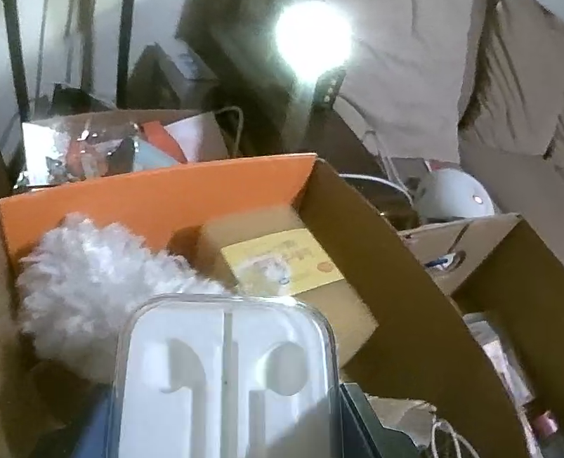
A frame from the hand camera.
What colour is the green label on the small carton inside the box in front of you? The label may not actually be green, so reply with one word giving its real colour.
Yellow
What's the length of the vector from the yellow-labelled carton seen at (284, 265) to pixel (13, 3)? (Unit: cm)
Looks like 65.8 cm.
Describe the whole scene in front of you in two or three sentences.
I'm looking down into an open cardboard box holding a fluffy white item and a small brown carton, with a pale case showing earphone shapes in front of me. More open boxes of assorted things stand behind it and to the right. A bright light shines near the top, and there are beige cushions in the background.
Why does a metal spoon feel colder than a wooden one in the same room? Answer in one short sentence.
Metal conducts heat away from your hand faster than wood does.
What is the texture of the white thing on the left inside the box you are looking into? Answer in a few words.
Fluffy and shaggy
